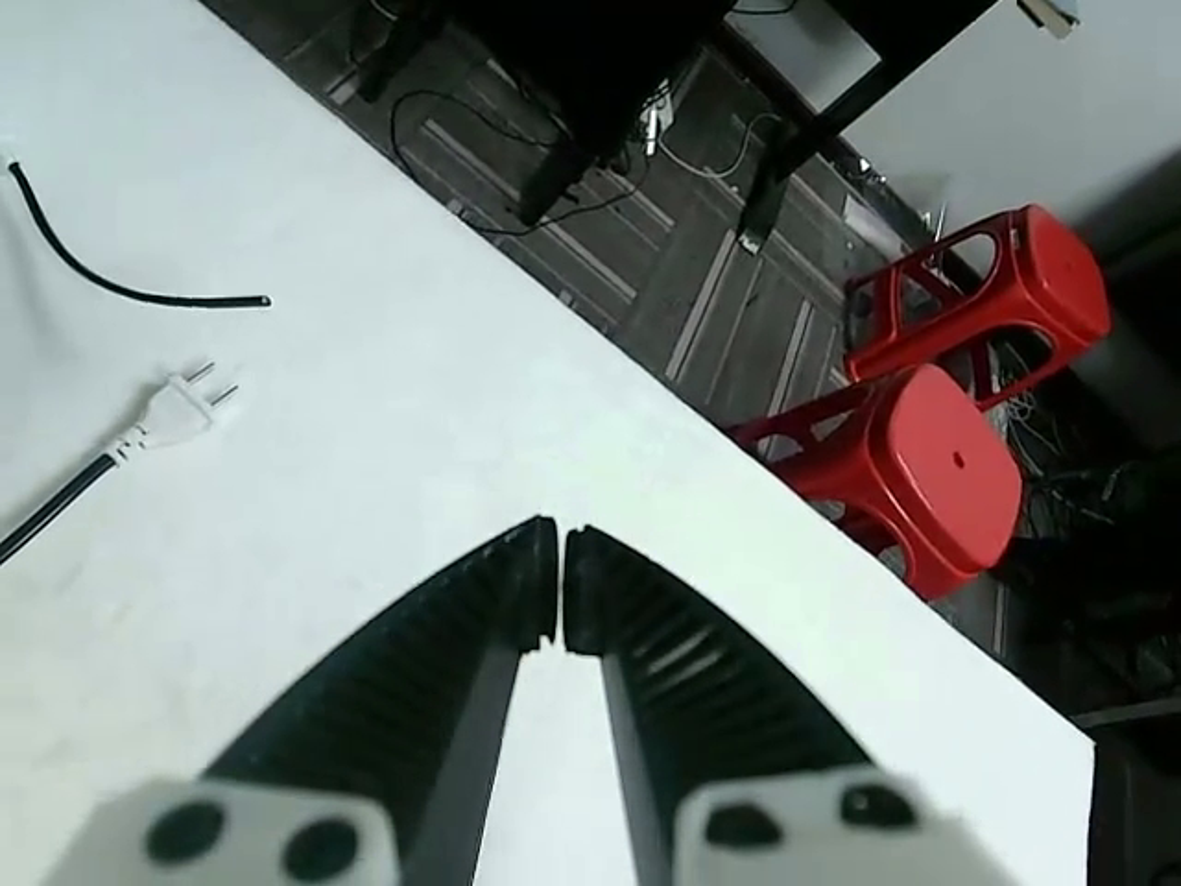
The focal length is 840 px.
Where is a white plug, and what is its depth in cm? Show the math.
Pixel: (178, 414)
Opposite edges: (150, 400), (192, 438)
Apparent span = √((192 - 150)² + (438 - 400)²) = 57 px
True span ≈ 2.1 cm
Distance = focal length × true span / apparent span = 840 × 2.1 / 57 = 30.9 cm
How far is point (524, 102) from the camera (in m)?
1.691
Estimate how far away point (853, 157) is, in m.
2.281
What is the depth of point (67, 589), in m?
0.287
